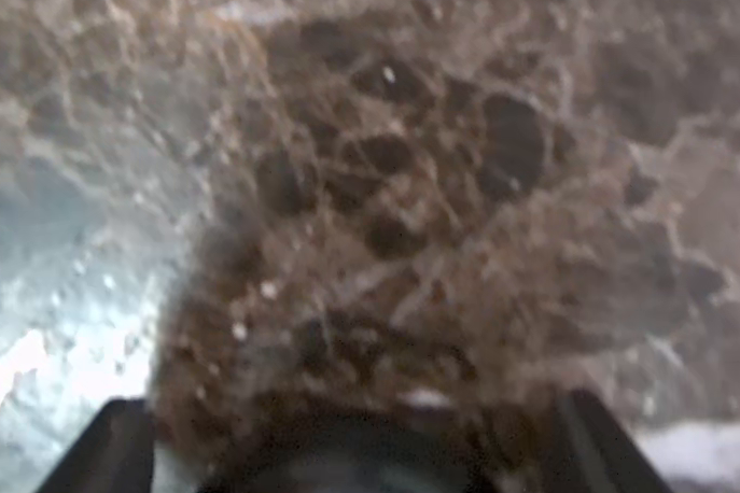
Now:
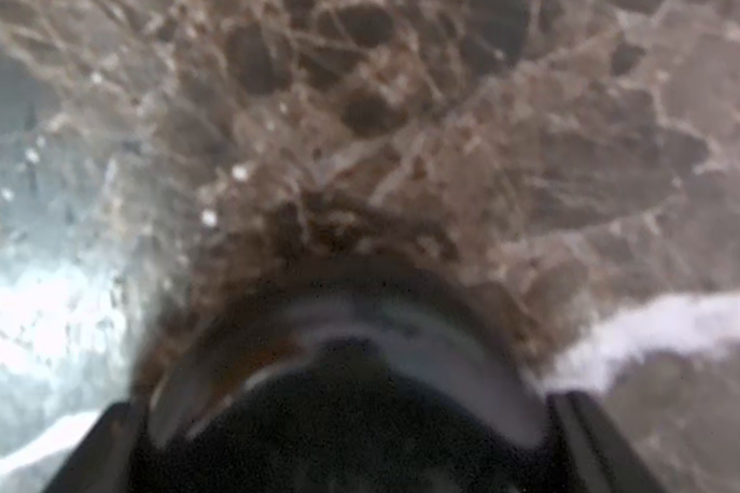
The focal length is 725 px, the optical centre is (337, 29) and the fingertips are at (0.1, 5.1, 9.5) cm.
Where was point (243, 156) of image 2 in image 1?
[272, 274]
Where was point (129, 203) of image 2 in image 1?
[166, 315]
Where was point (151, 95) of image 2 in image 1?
[188, 215]
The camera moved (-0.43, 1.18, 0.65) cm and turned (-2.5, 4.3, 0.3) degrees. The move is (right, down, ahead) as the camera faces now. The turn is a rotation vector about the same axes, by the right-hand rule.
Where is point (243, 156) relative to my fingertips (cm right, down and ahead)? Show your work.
In image 1: (272, 274)
Lens distortion: small, but non-square pixels can throw off triangulation
Depth by eye ≈ 9.4 cm
Right of the camera = (x - centre x) · depth / focal length = (243 - 337) · 9.4 / 725 = -1.2 cm
Down from the camera = (y - centre y) · depth / focal length = (156 - 29) · 9.4 / 725 = 1.6 cm
Offset = (right, down, depth) - fingertips = (-1.2, 1.6, 9.4) - (0.1, 5.1, 9.5) = (-1.3, -3.5, -0.1) cm
Would closing now pinch that exact spot? no
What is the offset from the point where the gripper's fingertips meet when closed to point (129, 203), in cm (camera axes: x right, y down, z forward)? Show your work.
In image 1: (166, 315)
Lens distortion: small, but non-square pixels can throw off triangulation
Depth by eye ≈ 9.5 cm
Right of the camera ≈ -2.7 cm
Down from the camera ≈ 2.1 cm
Offset = (right, down, depth) - fingertips = (-2.7, 2.1, 9.5) - (0.1, 5.1, 9.5) = (-2.8, -3.0, 0.0) cm
Would closing now pinch that exact spot? no
